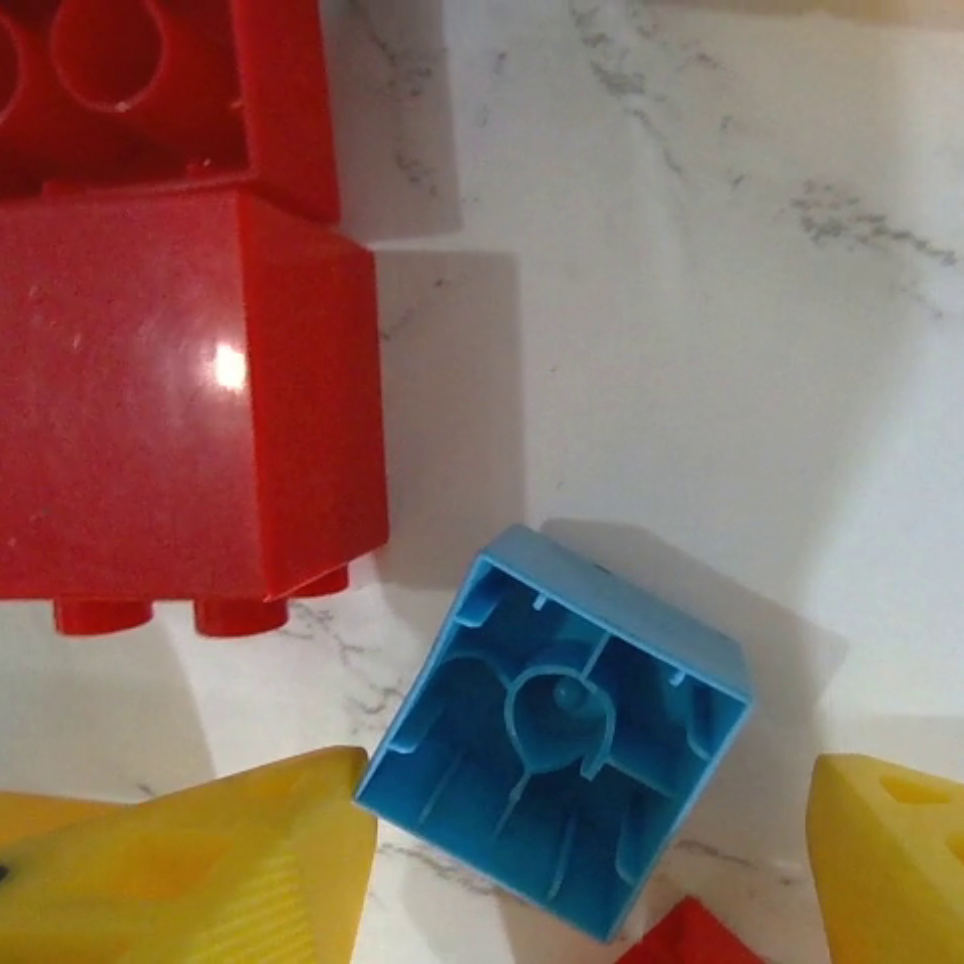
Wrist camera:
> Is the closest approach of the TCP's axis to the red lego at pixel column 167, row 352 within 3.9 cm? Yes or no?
No
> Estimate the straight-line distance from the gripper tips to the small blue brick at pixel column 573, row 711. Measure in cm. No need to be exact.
About 1 cm from the small blue brick at pixel column 573, row 711.
